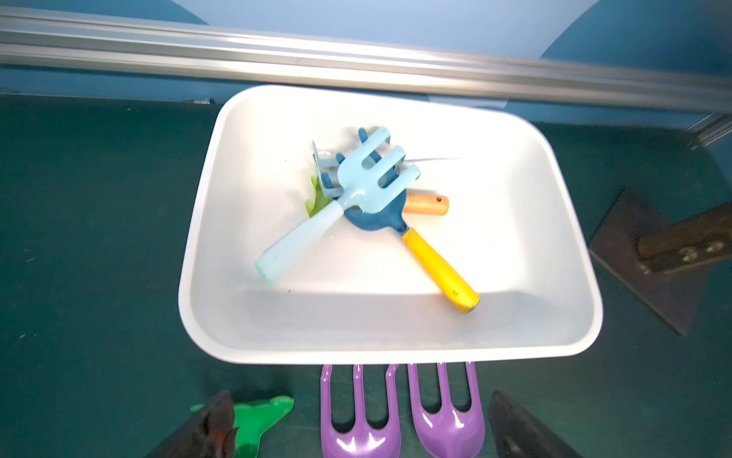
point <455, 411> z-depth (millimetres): 239
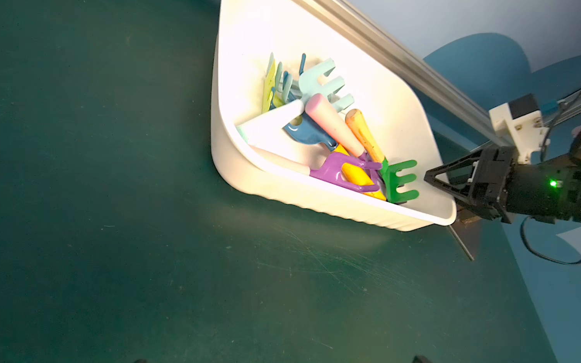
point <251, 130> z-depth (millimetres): 272
